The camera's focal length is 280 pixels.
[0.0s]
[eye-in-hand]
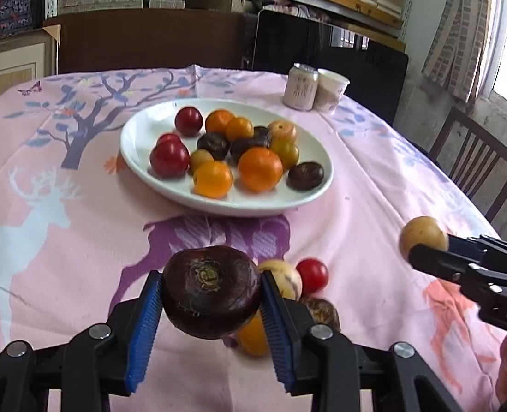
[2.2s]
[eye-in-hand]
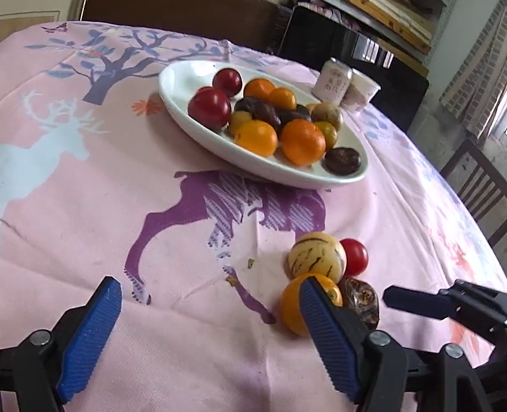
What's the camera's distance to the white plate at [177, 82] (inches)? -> 11.4 in
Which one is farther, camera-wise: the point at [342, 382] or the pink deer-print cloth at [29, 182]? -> The pink deer-print cloth at [29, 182]
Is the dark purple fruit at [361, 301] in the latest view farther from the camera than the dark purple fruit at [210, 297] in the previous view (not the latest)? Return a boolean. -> True
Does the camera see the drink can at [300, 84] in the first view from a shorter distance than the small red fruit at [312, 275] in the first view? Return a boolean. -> False
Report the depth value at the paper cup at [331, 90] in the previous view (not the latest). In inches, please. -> 21.6 in
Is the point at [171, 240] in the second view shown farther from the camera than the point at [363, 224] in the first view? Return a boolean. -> False
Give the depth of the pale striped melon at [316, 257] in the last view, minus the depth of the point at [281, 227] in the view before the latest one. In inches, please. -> -4.1 in
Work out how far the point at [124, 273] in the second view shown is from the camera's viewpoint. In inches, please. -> 5.6 in
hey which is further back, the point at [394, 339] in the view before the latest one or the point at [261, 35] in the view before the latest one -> The point at [261, 35] in the view before the latest one
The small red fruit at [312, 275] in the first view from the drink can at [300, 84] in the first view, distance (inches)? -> 17.1 in
